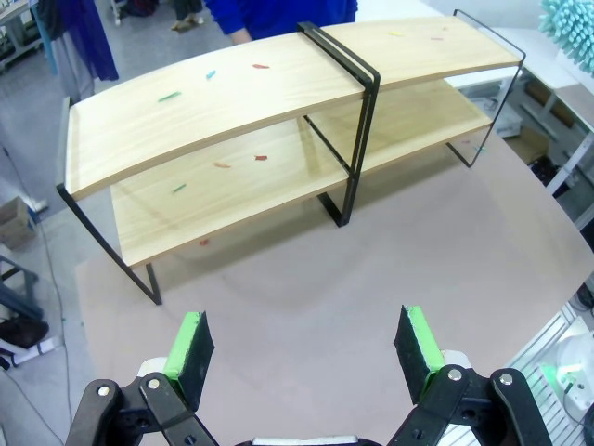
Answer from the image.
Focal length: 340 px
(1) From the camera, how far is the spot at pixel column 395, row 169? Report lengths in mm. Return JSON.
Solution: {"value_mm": 793}
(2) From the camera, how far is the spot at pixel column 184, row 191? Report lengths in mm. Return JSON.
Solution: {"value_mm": 560}
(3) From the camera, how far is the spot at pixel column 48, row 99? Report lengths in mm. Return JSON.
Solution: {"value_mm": 2144}
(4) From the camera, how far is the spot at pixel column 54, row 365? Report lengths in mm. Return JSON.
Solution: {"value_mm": 1253}
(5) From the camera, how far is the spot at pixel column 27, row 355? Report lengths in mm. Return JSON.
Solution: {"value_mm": 1254}
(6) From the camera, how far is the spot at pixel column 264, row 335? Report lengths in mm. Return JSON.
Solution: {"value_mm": 589}
